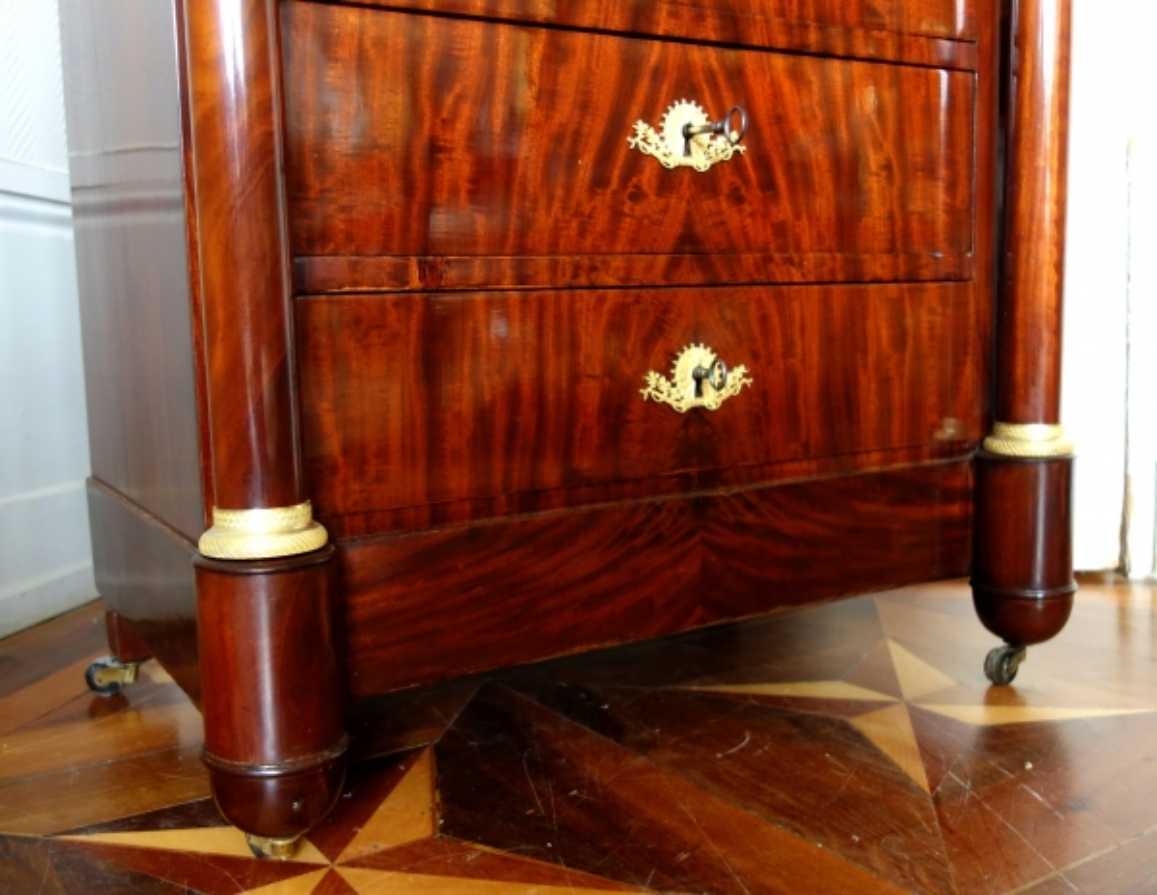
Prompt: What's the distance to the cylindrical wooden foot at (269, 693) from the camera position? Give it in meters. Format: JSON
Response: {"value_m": 1.29}

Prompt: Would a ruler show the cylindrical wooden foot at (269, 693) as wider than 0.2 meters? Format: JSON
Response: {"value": false}

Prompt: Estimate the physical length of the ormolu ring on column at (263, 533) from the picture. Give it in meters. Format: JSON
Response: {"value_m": 0.09}

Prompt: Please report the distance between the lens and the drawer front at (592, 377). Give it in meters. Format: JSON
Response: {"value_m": 1.43}

